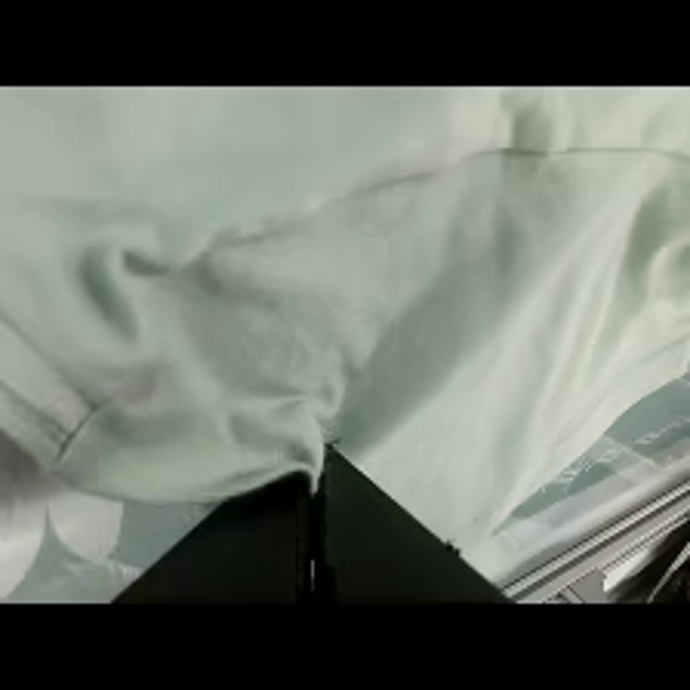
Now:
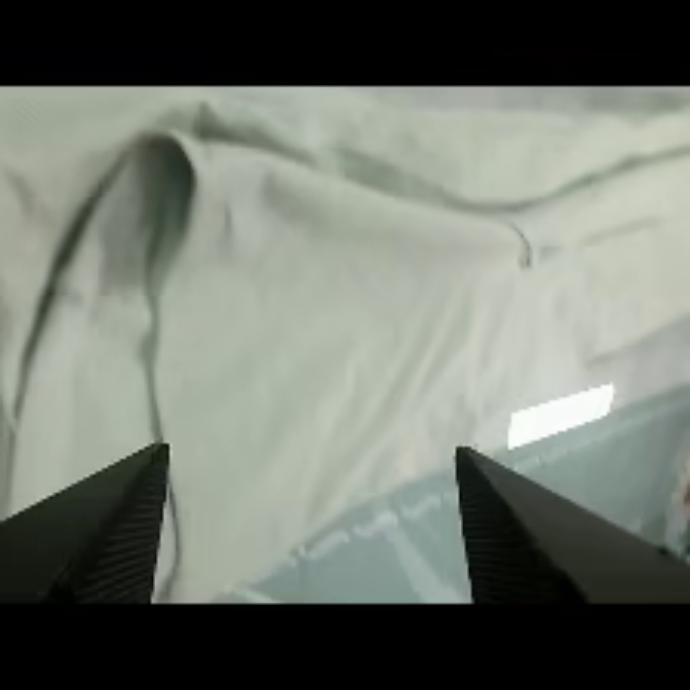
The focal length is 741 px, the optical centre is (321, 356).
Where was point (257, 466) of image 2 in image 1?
out of view
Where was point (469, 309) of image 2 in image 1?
out of view
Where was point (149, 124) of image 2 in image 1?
out of view
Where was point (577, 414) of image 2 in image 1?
out of view
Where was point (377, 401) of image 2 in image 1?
out of view
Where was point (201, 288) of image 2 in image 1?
out of view
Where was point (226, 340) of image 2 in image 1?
out of view
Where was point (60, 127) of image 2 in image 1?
out of view
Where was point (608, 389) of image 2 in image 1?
out of view
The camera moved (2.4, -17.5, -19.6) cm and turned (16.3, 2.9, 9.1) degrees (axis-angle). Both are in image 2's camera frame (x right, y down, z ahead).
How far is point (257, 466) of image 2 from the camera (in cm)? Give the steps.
Same point in image 1: out of view, so can't triangulate
Depth ≈ 29.0 cm
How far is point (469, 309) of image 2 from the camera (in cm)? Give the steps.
Same point in image 1: out of view, so can't triangulate
Depth ≈ 36.2 cm
